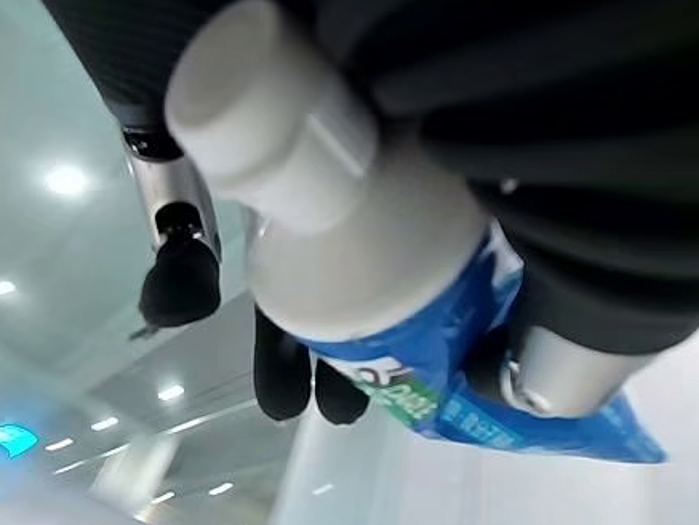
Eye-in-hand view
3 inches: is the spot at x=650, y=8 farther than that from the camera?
No.
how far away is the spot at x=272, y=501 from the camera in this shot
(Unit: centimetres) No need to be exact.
Approx. 54 centimetres.
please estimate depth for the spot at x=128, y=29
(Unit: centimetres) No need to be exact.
Approx. 7 centimetres.
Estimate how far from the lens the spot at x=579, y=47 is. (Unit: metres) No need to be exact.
Approx. 0.05 metres.
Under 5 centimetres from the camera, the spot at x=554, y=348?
No.
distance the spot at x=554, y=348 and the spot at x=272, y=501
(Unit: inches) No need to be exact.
Approx. 21 inches.
